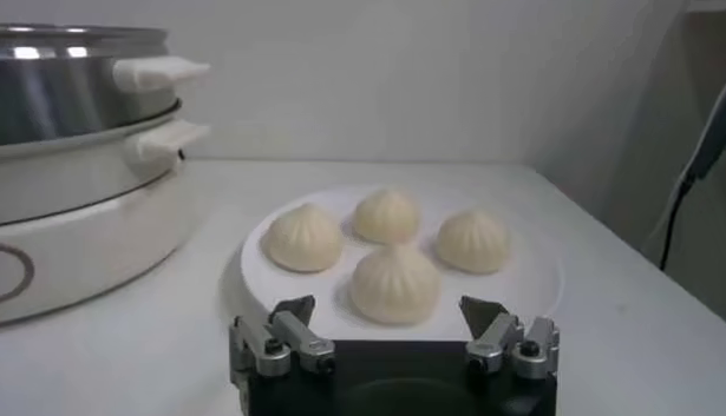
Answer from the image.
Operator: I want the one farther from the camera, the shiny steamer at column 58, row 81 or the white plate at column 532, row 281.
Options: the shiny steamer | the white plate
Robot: the white plate
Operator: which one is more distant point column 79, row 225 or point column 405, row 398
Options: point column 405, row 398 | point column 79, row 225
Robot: point column 79, row 225
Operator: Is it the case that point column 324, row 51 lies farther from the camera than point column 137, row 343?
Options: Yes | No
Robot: Yes
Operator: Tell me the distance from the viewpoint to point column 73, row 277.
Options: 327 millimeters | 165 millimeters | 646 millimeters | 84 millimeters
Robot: 327 millimeters
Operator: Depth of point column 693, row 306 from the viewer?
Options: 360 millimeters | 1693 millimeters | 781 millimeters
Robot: 360 millimeters
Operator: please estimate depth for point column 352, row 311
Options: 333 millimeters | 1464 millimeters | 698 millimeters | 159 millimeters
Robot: 333 millimeters
